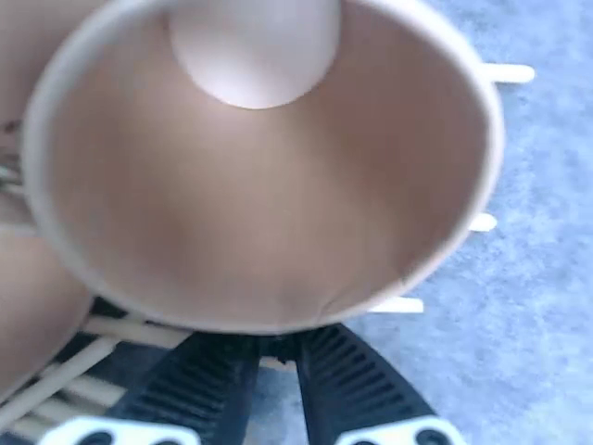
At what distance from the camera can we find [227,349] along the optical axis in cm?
10.1

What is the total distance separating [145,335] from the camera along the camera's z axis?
0.410ft

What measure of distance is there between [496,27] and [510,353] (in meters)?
0.111

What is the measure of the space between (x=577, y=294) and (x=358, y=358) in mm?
82

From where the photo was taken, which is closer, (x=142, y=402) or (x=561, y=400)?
(x=142, y=402)

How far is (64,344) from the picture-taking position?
0.128 m

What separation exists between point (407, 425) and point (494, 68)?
0.123 m

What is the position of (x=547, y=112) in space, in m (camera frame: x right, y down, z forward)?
(0.081, -0.037, 0.141)

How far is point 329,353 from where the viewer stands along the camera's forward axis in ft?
0.328

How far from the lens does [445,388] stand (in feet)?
0.427

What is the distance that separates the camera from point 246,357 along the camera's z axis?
0.101 m

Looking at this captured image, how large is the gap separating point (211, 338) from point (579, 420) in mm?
114

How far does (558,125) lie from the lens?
0.461 feet

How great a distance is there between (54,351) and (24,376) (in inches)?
0.44

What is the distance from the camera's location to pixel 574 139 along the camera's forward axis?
0.140 m

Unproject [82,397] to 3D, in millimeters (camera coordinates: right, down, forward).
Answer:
(-66, 51, 123)

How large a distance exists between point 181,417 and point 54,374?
0.066 meters

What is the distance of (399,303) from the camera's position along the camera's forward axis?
0.442 feet

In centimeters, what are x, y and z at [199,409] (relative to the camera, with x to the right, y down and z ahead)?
(-2.1, 3.7, 8.3)

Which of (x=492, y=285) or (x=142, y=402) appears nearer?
(x=142, y=402)

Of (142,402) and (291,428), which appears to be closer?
(142,402)
